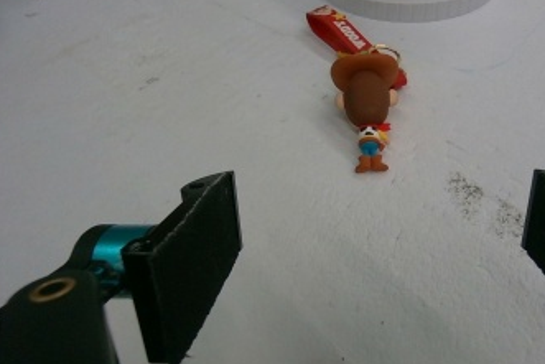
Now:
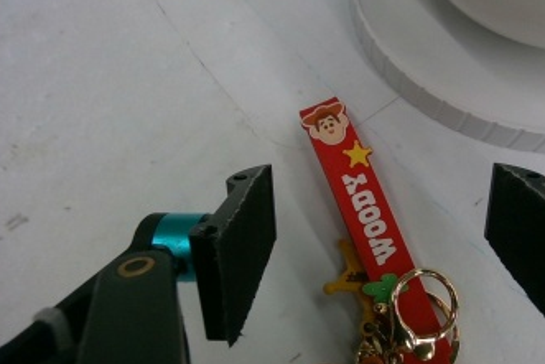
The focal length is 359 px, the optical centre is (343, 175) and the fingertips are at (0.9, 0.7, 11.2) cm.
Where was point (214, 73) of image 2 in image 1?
[253, 19]
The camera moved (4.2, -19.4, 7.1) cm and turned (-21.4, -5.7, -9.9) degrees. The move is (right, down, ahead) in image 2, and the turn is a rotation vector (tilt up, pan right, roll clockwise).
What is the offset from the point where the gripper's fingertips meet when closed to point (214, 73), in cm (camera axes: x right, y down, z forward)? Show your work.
In image 1: (253, 19)
Lens distortion: small
Corrected for the turn = (253, 19) rotated by (21.4, 5.7, 9.9) degrees = (319, -192)
Parallax in y = -192 − 73 = -265 px
Pixels from centre = -192 − 175 = -367 px
Depth = (focal length × move down − pixels from centre × move ahead) ÷ parallax = (359 × (-19.4) − (-367) × 7.1) ÷ (-265) = (-6964.6 − (-2605.7)) ÷ (-265) = -4358.9 ÷ (-265) = 16.4 cm
Right of the camera = (x − centre x) × depth ÷ focal length = (214 − 343) × 16.4 ÷ 359 = -5.9 cm
Down from the camera = (y − centre y) × depth ÷ focal length = (73 − 175) × 16.4 ÷ 359 = -4.7 cm
Offset = (right, down, depth) − fingertips = (-5.9, -4.7, 16.4) − (0.9, 0.7, 11.2) = (-6.8, -5.4, 5.2) cm
Would the fingertips close on that exact spot? no
